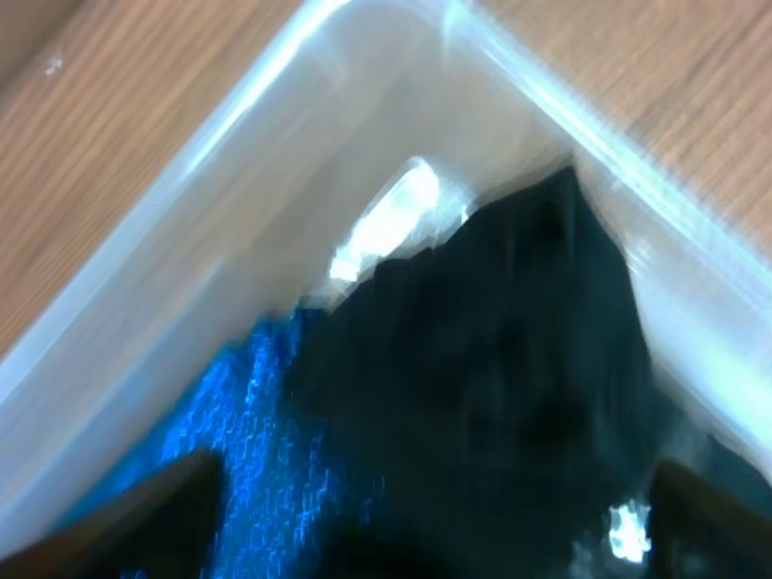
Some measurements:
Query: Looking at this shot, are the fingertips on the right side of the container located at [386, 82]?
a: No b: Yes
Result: b
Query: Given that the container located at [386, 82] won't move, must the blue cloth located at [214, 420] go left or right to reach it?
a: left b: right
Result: b
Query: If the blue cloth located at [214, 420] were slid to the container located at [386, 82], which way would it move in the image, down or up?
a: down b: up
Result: b
